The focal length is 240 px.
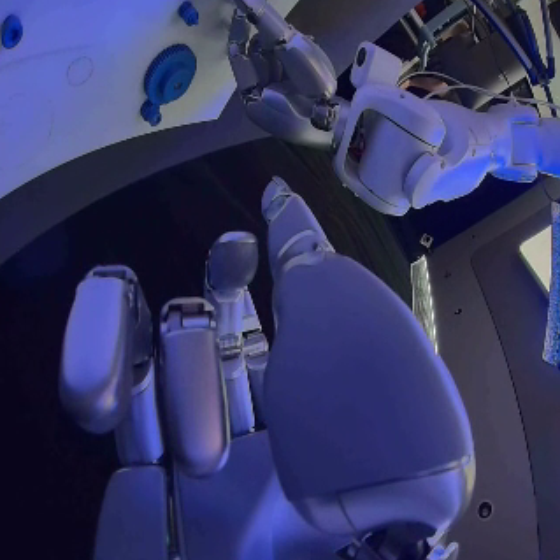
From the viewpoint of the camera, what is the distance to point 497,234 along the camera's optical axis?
1.857 m

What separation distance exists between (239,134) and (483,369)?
1729 mm

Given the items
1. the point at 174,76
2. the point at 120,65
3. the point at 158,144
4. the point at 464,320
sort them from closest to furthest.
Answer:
1. the point at 120,65
2. the point at 174,76
3. the point at 158,144
4. the point at 464,320

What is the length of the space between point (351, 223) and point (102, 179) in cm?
174.8

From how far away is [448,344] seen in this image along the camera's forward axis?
1.491 metres

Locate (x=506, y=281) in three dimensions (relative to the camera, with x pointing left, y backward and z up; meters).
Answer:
(-1.896, -1.427, 0.005)

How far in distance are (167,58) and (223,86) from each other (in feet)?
0.462

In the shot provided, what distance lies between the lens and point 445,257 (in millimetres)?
2258

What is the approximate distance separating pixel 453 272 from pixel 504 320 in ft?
2.677

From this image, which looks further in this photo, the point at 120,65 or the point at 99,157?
the point at 99,157

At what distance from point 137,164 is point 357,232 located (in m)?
1.729

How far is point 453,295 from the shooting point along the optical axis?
1792 millimetres

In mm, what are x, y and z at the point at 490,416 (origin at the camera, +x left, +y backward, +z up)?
(-1199, -928, -624)

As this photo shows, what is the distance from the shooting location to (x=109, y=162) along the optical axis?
24.5cm

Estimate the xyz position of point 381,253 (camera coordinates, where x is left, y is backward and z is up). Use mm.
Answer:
(-958, -2099, 204)

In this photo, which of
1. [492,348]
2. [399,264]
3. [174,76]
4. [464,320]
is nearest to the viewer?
[174,76]

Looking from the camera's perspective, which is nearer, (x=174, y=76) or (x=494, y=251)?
(x=174, y=76)

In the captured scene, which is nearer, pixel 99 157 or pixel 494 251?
pixel 99 157

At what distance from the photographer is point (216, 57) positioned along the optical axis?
23.9 cm

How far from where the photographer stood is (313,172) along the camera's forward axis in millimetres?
1566

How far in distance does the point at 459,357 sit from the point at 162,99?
74.92 inches

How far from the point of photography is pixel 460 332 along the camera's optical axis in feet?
4.866

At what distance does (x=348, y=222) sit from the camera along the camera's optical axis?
1.748 m
